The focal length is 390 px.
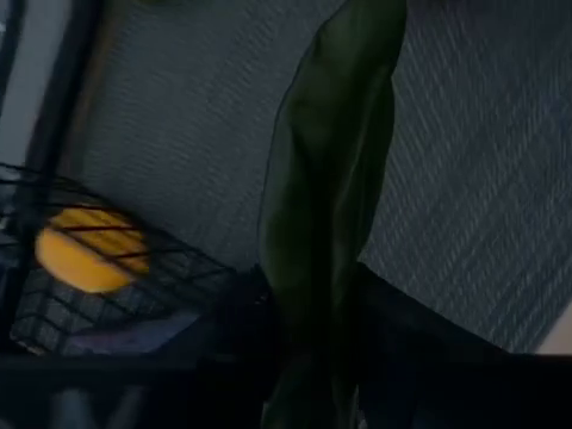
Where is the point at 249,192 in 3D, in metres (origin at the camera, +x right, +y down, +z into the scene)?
(-0.026, -0.015, 0.272)

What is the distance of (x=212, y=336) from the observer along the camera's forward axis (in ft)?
0.21

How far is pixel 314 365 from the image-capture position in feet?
0.30

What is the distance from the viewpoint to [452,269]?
0.25 meters

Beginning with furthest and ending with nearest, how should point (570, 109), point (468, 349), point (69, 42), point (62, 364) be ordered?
point (69, 42), point (570, 109), point (468, 349), point (62, 364)

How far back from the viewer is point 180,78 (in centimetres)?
27.3

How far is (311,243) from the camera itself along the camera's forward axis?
9.0 cm

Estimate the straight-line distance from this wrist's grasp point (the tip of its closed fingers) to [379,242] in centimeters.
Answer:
15.7

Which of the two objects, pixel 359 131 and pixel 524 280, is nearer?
pixel 359 131

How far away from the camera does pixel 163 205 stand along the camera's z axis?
0.29 metres

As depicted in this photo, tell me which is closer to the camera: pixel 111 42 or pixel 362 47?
pixel 362 47

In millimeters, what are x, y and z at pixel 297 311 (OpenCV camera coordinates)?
(3, 23, 90)

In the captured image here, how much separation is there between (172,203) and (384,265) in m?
0.16

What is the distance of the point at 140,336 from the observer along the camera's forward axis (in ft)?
0.95

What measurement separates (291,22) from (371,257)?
0.16 m

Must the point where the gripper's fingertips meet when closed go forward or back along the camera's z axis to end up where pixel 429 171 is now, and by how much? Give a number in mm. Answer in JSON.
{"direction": "forward", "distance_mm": 135}

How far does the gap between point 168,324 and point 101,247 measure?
77 millimetres

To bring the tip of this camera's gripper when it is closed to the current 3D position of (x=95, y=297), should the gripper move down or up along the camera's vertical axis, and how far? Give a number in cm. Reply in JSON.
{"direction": "down", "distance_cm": 4.8}

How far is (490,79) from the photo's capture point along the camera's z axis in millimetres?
231

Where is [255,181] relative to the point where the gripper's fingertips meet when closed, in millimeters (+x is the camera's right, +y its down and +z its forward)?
(-28, -43, 160)

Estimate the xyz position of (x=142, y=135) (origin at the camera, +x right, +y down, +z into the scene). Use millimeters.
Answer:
(-107, -59, 284)

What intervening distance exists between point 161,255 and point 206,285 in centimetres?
4.2

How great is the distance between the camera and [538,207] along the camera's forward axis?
23.4cm

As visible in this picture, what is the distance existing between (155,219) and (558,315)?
0.28m

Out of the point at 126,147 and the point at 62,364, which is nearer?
the point at 62,364

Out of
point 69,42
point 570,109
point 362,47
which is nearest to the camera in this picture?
point 362,47

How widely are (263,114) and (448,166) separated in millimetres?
124
